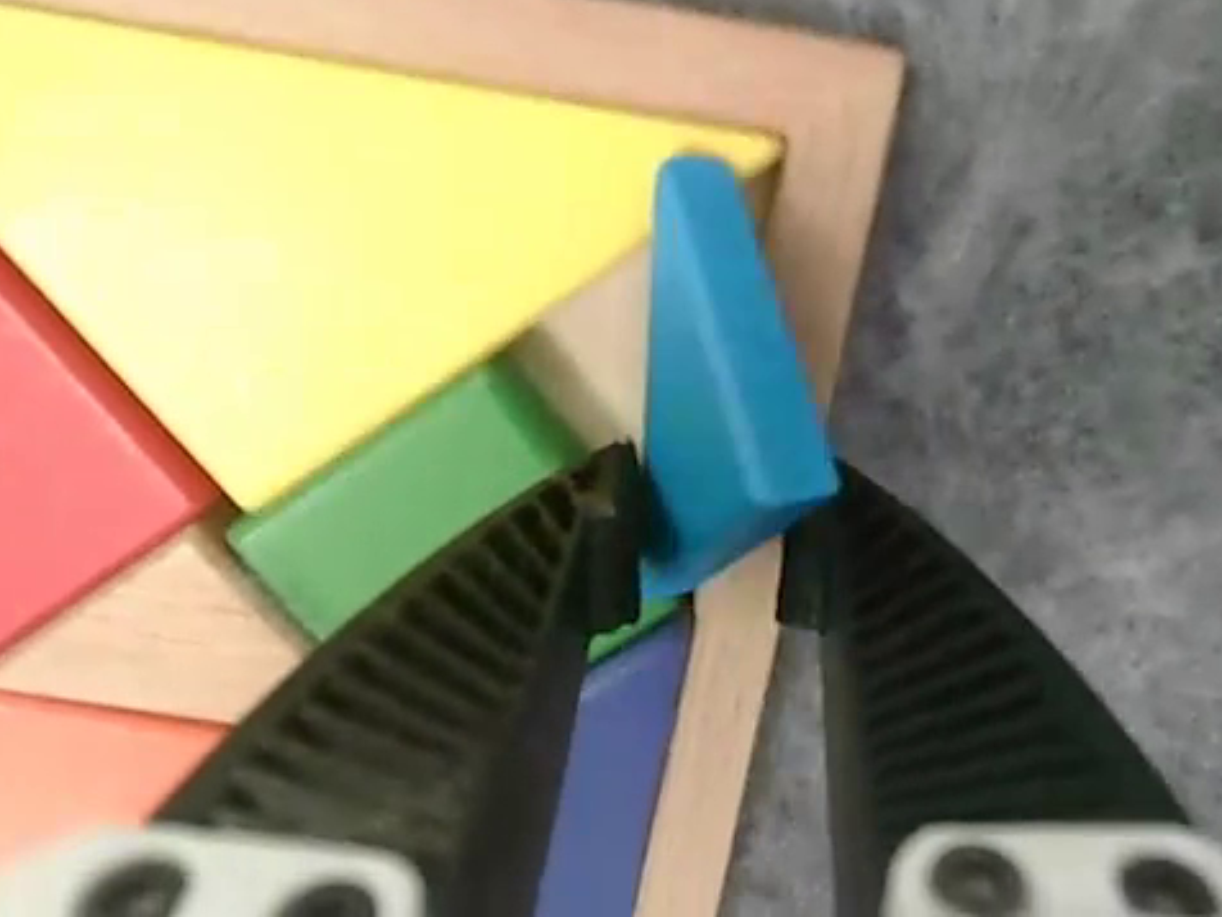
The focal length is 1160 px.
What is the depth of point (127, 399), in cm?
12.2
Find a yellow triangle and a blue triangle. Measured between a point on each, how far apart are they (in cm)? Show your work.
Yellow triangle: pixel (288, 242), depth ≈ 11.7 cm
Blue triangle: pixel (722, 324), depth ≈ 10.0 cm
Offset across the image ≈ 4.4 cm
Depth offset = 11.7 - 10.0 = 1.7 cm
Distance = sqrt(offset across the image^2 + depth offset^2) = sqrt(4.4^2 + 1.7^2) = 4.7 cm
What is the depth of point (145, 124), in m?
0.113
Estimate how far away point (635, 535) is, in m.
0.115
